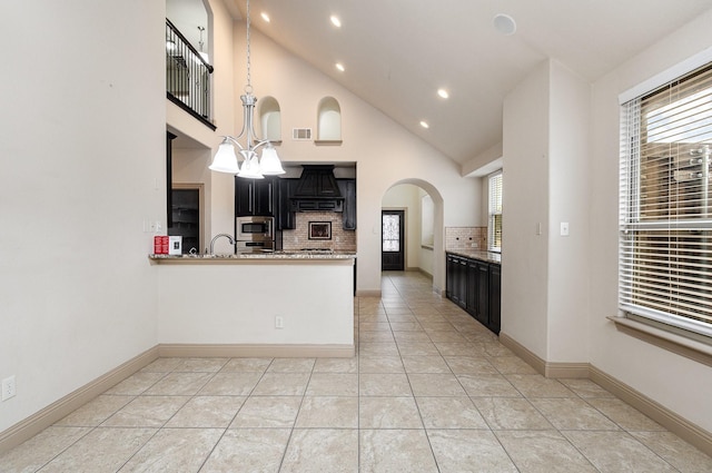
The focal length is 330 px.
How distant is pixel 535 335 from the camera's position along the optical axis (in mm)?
3078

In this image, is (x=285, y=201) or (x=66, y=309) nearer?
(x=66, y=309)

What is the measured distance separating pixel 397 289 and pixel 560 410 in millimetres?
4988

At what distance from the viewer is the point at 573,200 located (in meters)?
2.85

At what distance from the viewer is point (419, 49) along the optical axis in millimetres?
3797

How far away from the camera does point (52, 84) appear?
86.7 inches

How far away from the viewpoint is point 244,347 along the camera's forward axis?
3332 mm

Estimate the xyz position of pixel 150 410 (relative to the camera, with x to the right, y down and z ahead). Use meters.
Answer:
(-1.45, 1.23, 2.34)

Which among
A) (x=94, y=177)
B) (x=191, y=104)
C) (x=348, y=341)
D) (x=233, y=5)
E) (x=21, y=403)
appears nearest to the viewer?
(x=21, y=403)

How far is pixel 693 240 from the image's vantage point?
208 cm

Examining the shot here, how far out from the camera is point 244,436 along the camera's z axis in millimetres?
2023

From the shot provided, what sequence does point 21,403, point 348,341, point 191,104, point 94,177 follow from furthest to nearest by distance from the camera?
point 191,104 → point 348,341 → point 94,177 → point 21,403

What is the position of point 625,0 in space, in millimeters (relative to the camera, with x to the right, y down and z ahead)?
(1690, -1478, 2070)

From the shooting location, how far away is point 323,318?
10.9ft

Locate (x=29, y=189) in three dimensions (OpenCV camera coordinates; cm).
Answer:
(-202, -29, 204)

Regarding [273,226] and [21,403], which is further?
[273,226]

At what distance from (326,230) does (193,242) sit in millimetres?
2843

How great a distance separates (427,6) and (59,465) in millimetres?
4302

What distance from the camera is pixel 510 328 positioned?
11.8 ft

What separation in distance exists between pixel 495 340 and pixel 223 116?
5.37 meters

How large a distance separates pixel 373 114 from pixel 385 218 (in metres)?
4.89

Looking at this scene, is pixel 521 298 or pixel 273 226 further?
pixel 273 226

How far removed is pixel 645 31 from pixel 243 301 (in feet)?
12.6
